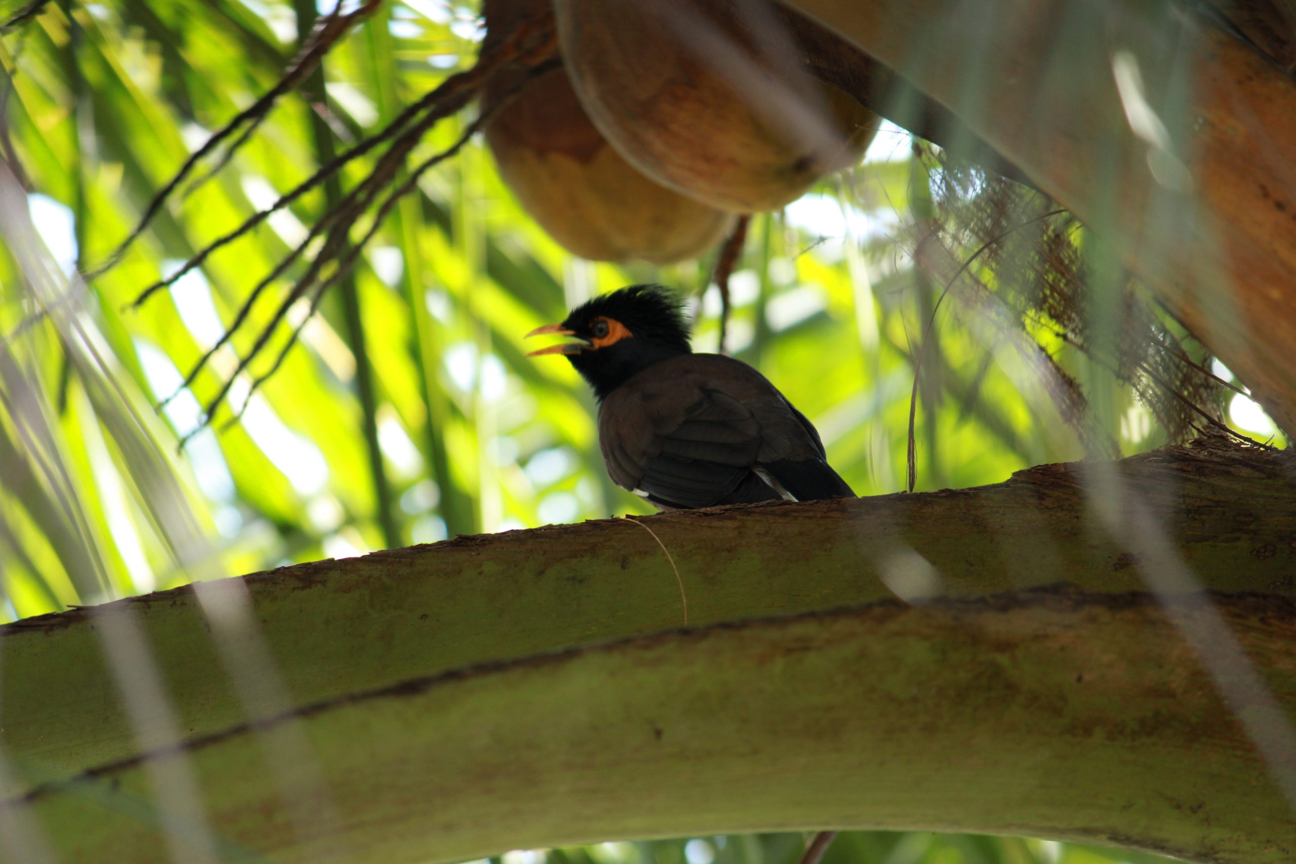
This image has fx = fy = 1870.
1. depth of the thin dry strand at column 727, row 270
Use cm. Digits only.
120.1
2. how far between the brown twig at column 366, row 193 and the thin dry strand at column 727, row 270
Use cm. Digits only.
24.9
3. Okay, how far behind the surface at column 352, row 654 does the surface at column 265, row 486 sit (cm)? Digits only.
47.3
